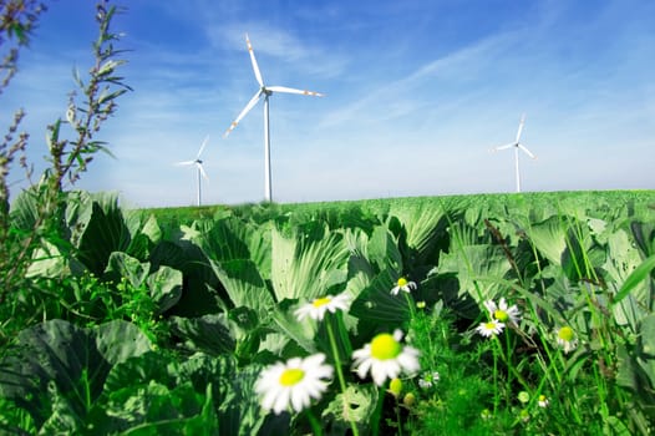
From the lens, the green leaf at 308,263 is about 2.3 m away.
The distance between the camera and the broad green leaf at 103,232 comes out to 2.6 m.
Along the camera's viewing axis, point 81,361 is 1.9 m out.
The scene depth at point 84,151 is 1.8 m.
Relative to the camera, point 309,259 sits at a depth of 2.3 m.
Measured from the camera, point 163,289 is 2.4 m away.
